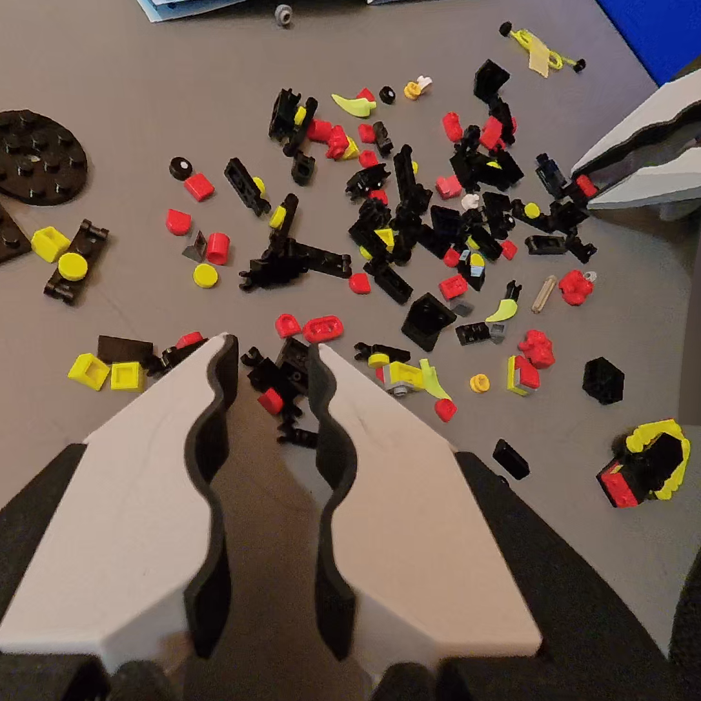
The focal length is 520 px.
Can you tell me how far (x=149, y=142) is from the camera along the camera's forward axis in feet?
0.608

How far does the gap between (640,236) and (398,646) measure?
0.353 m

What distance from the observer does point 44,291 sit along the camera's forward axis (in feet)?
0.464

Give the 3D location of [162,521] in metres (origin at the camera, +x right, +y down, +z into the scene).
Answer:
(-0.029, 0.027, 0.075)

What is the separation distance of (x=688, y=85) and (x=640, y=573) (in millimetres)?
258

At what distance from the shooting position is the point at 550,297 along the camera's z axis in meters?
0.282

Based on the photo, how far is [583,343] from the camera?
0.283 meters

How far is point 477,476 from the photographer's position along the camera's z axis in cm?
9.2

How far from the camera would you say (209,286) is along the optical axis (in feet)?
0.570

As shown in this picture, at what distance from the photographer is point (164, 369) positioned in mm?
150

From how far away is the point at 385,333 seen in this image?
21.2cm

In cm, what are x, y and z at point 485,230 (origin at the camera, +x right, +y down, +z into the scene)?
(6.0, -5.3, 26.1)

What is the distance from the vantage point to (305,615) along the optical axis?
15.0 centimetres

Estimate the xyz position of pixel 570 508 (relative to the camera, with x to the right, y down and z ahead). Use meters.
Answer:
(0.091, 0.070, 0.231)
